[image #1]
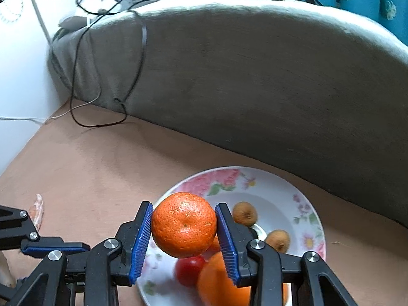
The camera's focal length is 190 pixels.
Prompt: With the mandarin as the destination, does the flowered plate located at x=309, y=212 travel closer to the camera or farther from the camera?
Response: Closer.

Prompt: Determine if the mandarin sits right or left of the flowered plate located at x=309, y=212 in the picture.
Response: Left.

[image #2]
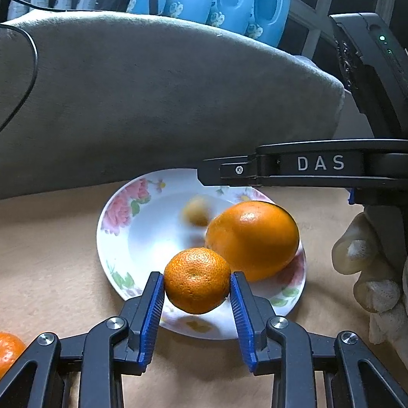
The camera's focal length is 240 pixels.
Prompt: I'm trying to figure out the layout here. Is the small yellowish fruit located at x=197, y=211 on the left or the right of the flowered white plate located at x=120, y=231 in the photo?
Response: Right.

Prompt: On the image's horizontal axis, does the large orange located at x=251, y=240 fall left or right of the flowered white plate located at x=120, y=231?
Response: Right.

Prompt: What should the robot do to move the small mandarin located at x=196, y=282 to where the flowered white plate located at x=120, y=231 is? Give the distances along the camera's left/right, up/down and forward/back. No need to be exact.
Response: Left 62 mm; up 19 mm; forward 78 mm.

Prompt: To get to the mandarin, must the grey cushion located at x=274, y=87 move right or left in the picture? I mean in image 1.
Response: Left.

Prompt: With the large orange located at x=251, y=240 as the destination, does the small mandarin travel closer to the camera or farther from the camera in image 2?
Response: Farther.

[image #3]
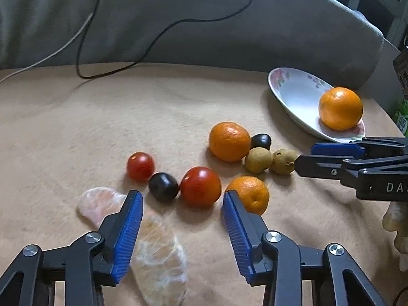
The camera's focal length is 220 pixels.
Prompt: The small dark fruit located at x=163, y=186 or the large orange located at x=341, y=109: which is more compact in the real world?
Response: The small dark fruit.

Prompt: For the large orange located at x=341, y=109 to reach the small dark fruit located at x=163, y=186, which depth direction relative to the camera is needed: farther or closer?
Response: Closer.

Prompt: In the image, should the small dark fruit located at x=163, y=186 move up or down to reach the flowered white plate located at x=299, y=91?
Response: Up.

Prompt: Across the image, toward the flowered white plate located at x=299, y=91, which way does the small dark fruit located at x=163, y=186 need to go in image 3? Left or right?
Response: Right.

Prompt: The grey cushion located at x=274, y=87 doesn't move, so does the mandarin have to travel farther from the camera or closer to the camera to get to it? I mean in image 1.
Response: Farther.

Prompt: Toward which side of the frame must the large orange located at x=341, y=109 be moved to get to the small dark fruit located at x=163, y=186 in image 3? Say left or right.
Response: Left.

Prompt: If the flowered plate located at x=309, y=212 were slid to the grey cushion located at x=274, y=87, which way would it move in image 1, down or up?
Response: Up.

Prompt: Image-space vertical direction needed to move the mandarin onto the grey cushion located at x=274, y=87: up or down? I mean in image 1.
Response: Up.

